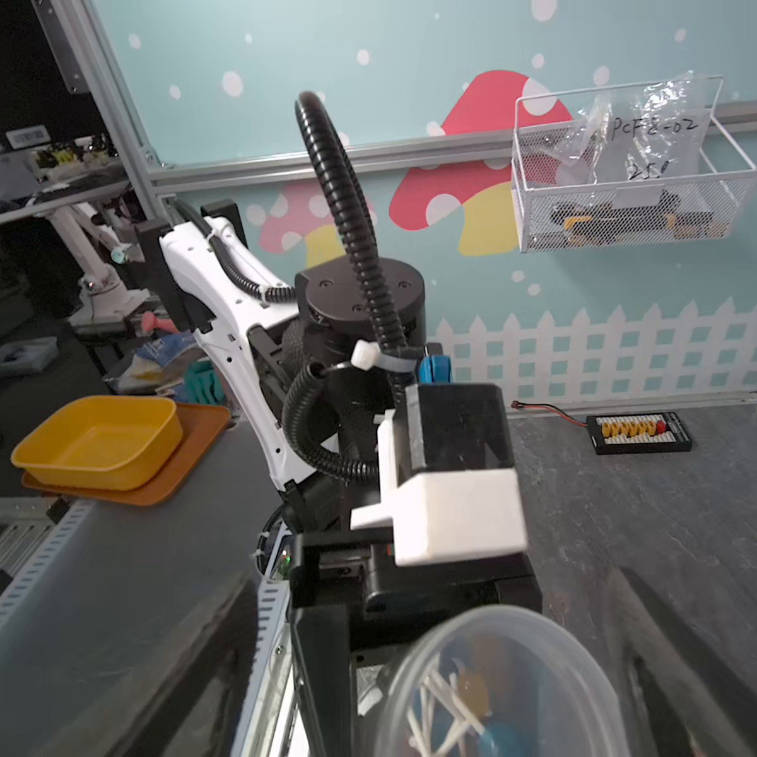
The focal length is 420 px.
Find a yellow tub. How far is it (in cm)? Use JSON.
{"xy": [104, 443], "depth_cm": 79.4}
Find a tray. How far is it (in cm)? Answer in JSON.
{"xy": [201, 419], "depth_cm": 83.1}
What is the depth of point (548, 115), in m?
0.57
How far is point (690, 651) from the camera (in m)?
0.07
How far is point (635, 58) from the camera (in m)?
0.55
